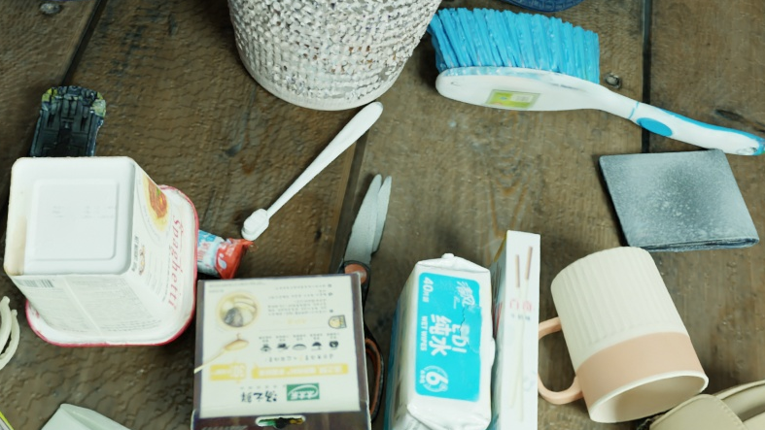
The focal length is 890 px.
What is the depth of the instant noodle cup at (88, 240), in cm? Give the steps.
Opposite edges: (5, 250), (196, 250)
True size ≈ 12.5 cm
Size in the image = 196 - 5 = 191 px
Depth = focal length * true size / size in the image = 890 * 12.5 / 191 = 58.2 cm
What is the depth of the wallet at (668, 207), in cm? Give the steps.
Opposite edges: (599, 158), (758, 240)
True size ≈ 15.3 cm
Size in the image = sqrt((758 - 599)^2 + (240 - 158)^2) = 179 px
Depth = focal length * true size / size in the image = 890 * 15.3 / 179 = 76.1 cm
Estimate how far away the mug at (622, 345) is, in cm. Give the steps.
Opposite edges: (622, 247), (622, 422)
True size ≈ 12.8 cm
Size in the image = 422 - 247 = 175 px
Depth = focal length * true size / size in the image = 890 * 12.8 / 175 = 65.1 cm
